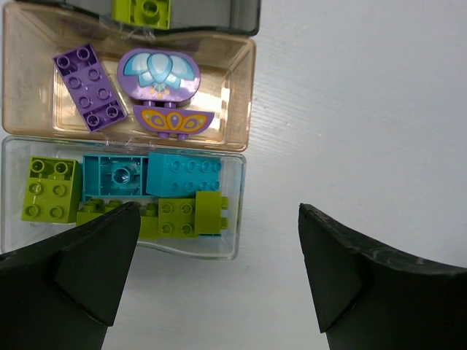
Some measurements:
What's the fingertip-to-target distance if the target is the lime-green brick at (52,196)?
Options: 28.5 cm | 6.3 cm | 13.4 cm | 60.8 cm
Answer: 13.4 cm
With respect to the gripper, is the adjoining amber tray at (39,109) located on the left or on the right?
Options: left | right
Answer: left
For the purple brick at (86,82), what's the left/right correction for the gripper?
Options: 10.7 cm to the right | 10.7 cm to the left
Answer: 10.7 cm to the left
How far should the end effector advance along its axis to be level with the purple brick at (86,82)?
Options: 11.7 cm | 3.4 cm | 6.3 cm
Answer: 11.7 cm
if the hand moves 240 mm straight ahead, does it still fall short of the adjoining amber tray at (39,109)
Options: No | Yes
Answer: No
